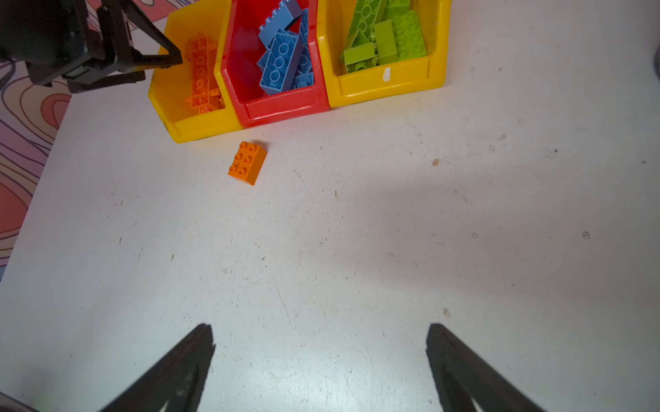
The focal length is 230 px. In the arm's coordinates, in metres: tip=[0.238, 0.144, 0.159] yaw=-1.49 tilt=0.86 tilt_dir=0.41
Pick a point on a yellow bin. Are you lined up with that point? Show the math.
Yellow bin: pixel (416, 75)
Going straight down, the gripper lands at: (366, 309)
Error right in the picture ≈ 0.071 m
Error up in the picture ≈ 0.210 m
Picture right, in the arm's axes = (cos(yaw), sin(yaw)) = (cos(-1.49), sin(-1.49)) = (0.081, -0.997)
Picture up, in the arm's axes = (-sin(yaw), cos(yaw)) = (0.997, 0.081)
Move = error right × picture right + error up × picture up = 0.071 × (0.081, -0.997) + 0.210 × (0.997, 0.081) = (0.215, -0.054) m
Target = tip + move = (0.238, 0.144) + (0.215, -0.054) = (0.453, 0.090) m
Distance to move = √(0.215² + (-0.054)²) = 0.222 m
Lined up (within 0.02 m)? 0.222 ≥ 0.02, so no
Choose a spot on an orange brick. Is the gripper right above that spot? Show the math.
Orange brick: pixel (251, 156)
Going straight down, the gripper lands at: (366, 309)
Error right in the picture ≈ -0.133 m
Error up in the picture ≈ 0.171 m
Picture right, in the arm's axes = (cos(yaw), sin(yaw)) = (cos(-1.49), sin(-1.49)) = (0.081, -0.997)
Picture up, in the arm's axes = (-sin(yaw), cos(yaw)) = (0.997, 0.081)
Move = error right × picture right + error up × picture up = -0.133 × (0.081, -0.997) + 0.171 × (0.997, 0.081) = (0.160, 0.146) m
Target = tip + move = (0.238, 0.144) + (0.160, 0.146) = (0.398, 0.290) m
Distance to move = √(0.160² + 0.146²) = 0.217 m
Lined up (within 0.02 m)? 0.217 ≥ 0.02, so no
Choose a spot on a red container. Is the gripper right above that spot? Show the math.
Red container: pixel (260, 109)
Going straight down, the gripper lands at: (366, 309)
Error right in the picture ≈ -0.110 m
Error up in the picture ≈ 0.219 m
Picture right, in the arm's axes = (cos(yaw), sin(yaw)) = (cos(-1.49), sin(-1.49)) = (0.081, -0.997)
Picture up, in the arm's axes = (-sin(yaw), cos(yaw)) = (0.997, 0.081)
Move = error right × picture right + error up × picture up = -0.110 × (0.081, -0.997) + 0.219 × (0.997, 0.081) = (0.209, 0.127) m
Target = tip + move = (0.238, 0.144) + (0.209, 0.127) = (0.447, 0.271) m
Distance to move = √(0.209² + 0.127²) = 0.245 m
Lined up (within 0.02 m)? 0.245 ≥ 0.02, so no
